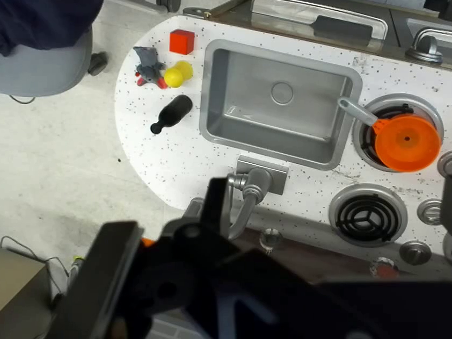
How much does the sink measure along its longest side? 25.1 cm
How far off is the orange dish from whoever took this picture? 59.3 cm
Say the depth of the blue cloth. 69.7 cm
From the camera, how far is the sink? 71.3 cm
